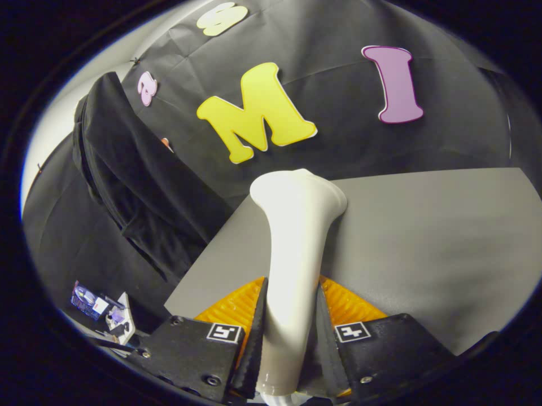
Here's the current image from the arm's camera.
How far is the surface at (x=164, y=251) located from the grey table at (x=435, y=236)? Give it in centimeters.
Approx. 39.7 centimeters

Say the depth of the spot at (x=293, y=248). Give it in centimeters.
Approx. 12.5 centimeters

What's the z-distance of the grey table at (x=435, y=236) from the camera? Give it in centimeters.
Approx. 9.7 centimeters

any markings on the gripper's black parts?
Yes, each side has a square black-and-white tag.

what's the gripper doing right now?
holding or grasping a white object

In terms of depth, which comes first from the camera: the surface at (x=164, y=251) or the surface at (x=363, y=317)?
The surface at (x=363, y=317)

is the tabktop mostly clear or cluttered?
mostly clear

